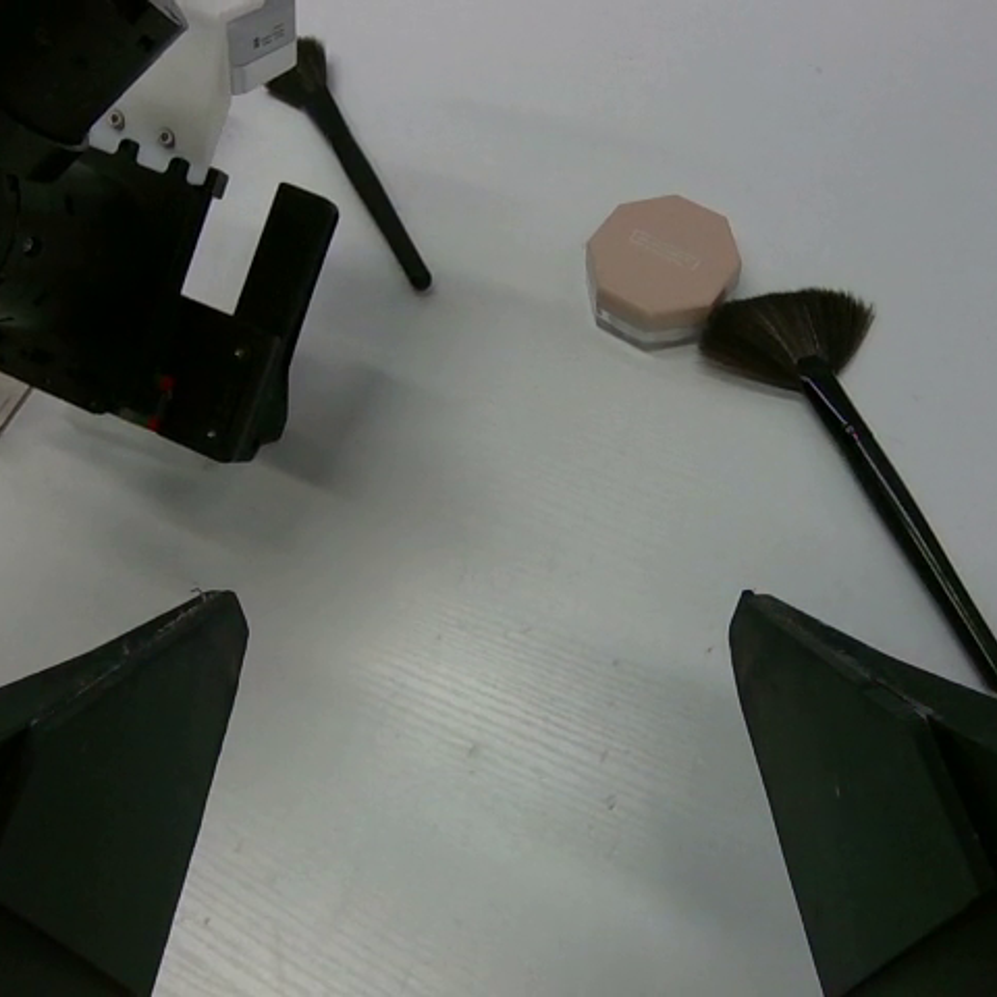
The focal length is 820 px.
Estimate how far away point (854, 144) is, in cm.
40.2
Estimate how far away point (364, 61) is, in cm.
46.9
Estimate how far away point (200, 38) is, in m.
0.248
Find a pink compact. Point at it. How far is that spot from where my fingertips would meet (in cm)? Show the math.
Where the fingertips would meet: at (481, 610), depth ≈ 14.9 cm
Pink compact: at (663, 264), depth ≈ 35.3 cm
Forward = object depth − fingertip depth = 35.3 − 14.9 = 20.4 cm
Right of the fingertips ≈ 7.9 cm
Down from the fingertips ≈ -12.0 cm
Total distance = √(forward² + right² + down²) = √(20.4² + 7.9² + (-12.0)²) = 25.0 cm
